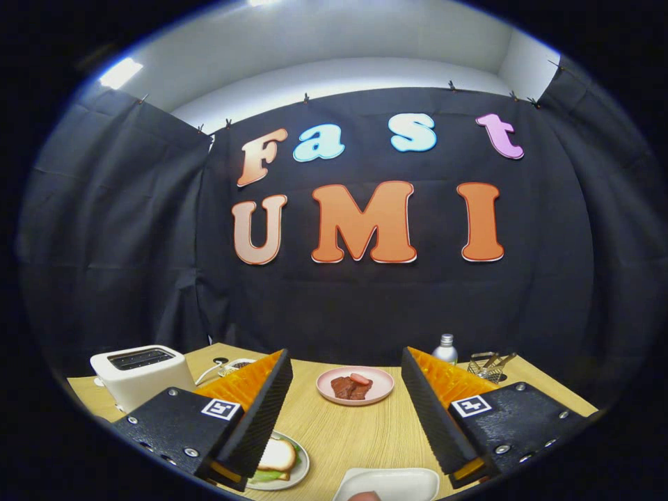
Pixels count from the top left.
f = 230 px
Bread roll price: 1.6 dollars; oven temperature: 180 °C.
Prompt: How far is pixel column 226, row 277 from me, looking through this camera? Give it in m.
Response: 1.024 m

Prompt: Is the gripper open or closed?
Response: The gripper is open, with a wide gap between its two fingers.

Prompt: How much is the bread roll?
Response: The bread roll costs 1.6 dollars.

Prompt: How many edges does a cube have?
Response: Twelve edges.

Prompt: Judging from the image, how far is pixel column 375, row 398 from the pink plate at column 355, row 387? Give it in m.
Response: 0.076 m

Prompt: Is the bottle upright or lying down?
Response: The bottle is standing upright.

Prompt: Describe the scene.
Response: A two-fingered gripper faces a light wooden table holding a white toaster, plates of food, a bottle and a wire basket. Behind the table hangs a black curtain with large colourful letters on it, and there are lights on the ceiling above.

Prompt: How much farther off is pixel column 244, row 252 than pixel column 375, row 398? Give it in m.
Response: 0.582 m

